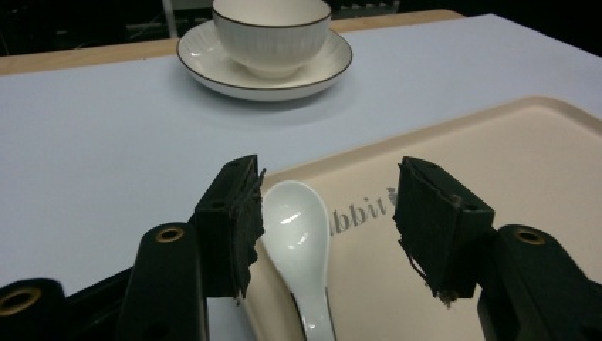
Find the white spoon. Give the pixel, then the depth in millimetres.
[301, 246], 187 mm
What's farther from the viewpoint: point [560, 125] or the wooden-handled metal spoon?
This image doesn't seem to have a wooden-handled metal spoon in it.
